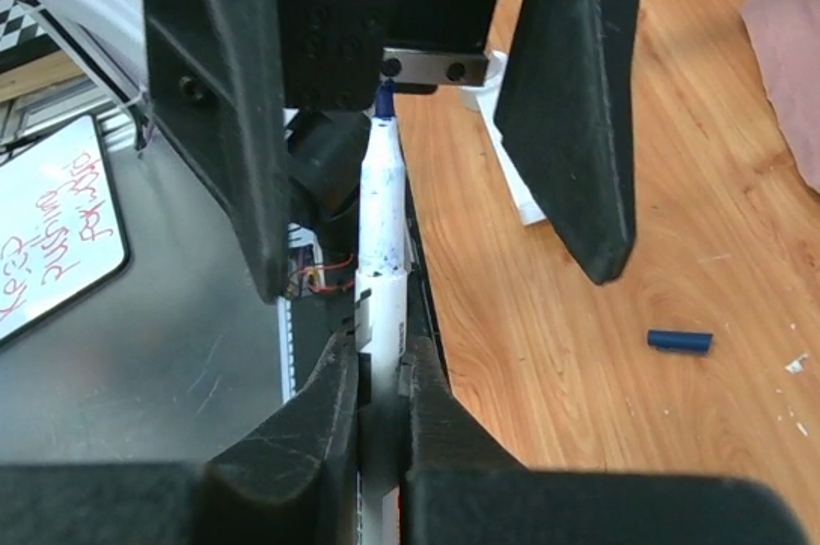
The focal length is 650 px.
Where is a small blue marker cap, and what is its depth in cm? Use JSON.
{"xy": [694, 344], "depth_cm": 43.7}
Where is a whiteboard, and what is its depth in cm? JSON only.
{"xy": [41, 228], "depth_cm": 74.4}
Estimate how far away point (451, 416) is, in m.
0.10
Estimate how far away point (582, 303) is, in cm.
48.7
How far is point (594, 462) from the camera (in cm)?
42.5
